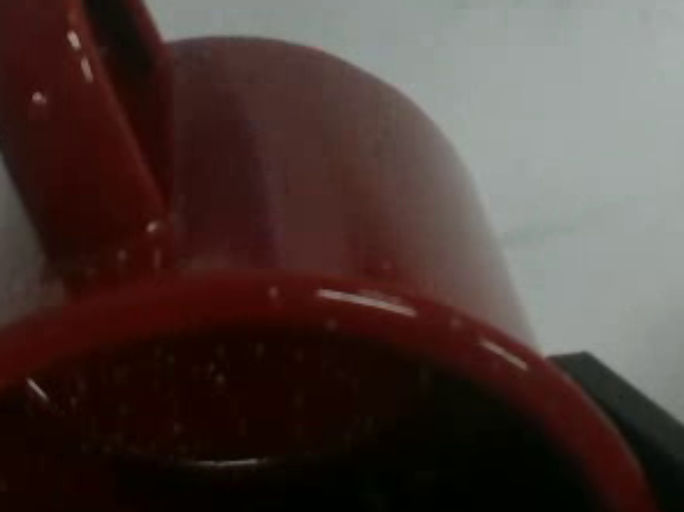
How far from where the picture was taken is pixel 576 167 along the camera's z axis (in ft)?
1.17

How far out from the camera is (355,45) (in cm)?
35.9

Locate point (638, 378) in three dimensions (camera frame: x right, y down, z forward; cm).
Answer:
(7.4, 3.1, 35.6)

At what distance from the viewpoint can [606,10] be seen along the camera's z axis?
35.5 cm

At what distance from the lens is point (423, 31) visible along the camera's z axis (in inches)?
14.09

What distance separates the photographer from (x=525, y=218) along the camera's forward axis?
357mm

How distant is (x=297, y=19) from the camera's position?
0.36 metres

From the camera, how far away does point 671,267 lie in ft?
1.17

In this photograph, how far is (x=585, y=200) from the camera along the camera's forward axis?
0.36 metres

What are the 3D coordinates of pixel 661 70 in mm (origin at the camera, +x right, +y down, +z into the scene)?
(81, -47, 354)

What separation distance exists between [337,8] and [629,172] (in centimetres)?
8.6

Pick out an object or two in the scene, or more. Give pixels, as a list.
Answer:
- red mug (209, 367)
